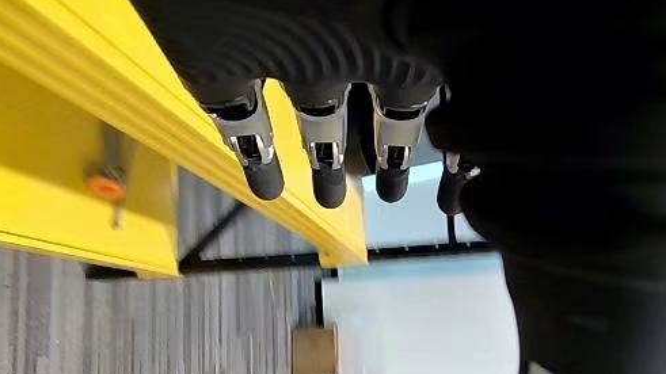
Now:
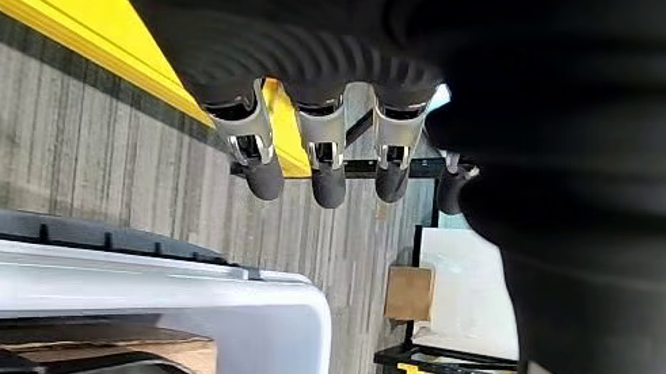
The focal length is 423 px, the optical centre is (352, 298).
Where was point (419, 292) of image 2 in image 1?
[324, 351]
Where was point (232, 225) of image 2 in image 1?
[94, 335]
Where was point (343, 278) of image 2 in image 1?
[240, 355]
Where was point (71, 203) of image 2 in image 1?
out of view
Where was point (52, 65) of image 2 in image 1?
out of view
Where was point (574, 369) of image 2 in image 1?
on the gripper
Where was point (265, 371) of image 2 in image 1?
out of view
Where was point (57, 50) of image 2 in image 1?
out of view
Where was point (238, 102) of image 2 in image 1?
on the gripper
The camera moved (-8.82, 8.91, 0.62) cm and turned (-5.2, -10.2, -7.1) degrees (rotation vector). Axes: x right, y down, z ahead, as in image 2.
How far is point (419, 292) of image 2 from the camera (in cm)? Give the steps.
In image 1: (324, 351)
Lens distortion: small
Corrected for the turn = (324, 351) rotated by (5.2, 10.2, 7.1) degrees = (395, 313)
Disparity in x = 395 - 419 = -24 px
Pixels from centre = 395 - 352 = 43 px
Depth = (focal length × move right - pixels from centre × move ahead) / disparity = (423 × (-8.82) - 43 × 0.62) / (-24) = (-3730.86 - 26.66) / (-24) = -3757.52 / (-24) = 156.6 cm
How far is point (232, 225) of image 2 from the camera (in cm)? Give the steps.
In image 1: (94, 335)
Lens distortion: small
Corrected for the turn = (94, 335) rotated by (5.2, 10.2, 7.1) degrees = (188, 270)
Disparity in y = 270 - 225 = 45 px
Pixels from centre = 270 - 298 = -28 px
Depth = (focal length × move down - pixels from centre × move ahead) / disparity = (423 × 8.91 - (-28) × 0.62) / 45 = (3768.93 - (-17.36)) / 45 = 3786.29 / 45 = 84.1 cm
